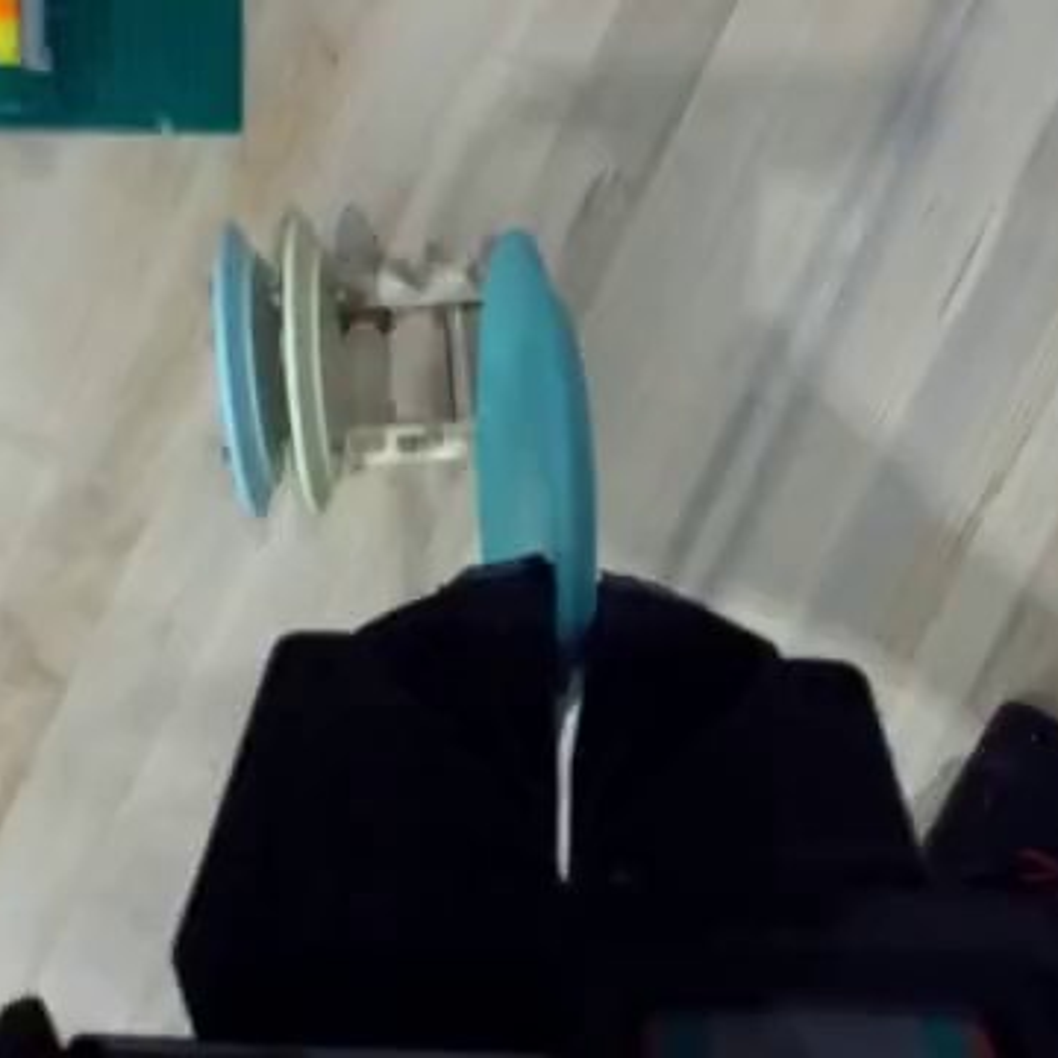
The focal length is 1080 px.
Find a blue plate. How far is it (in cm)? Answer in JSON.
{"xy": [239, 283], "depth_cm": 36.6}
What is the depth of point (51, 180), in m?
0.468
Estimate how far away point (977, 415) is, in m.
0.463
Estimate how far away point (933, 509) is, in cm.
46.8
